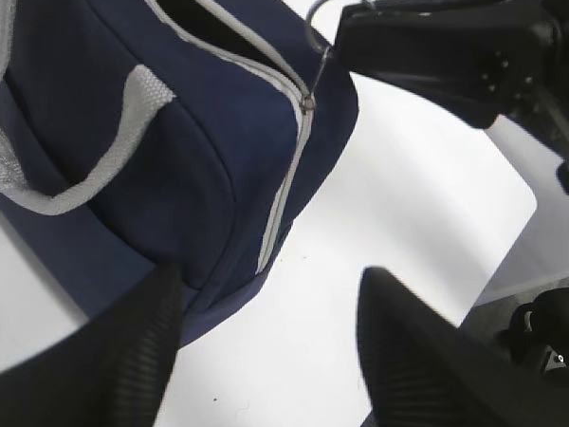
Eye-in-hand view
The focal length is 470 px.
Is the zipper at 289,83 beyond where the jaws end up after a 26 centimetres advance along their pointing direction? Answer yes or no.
no
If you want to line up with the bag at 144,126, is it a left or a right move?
left
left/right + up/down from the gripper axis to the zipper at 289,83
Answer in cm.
right 0.8; up 4.2
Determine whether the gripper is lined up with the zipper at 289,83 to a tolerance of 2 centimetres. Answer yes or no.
no
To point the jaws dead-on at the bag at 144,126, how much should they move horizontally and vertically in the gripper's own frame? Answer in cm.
left 5.2; up 2.7
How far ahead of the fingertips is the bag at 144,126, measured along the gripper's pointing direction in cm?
8.6
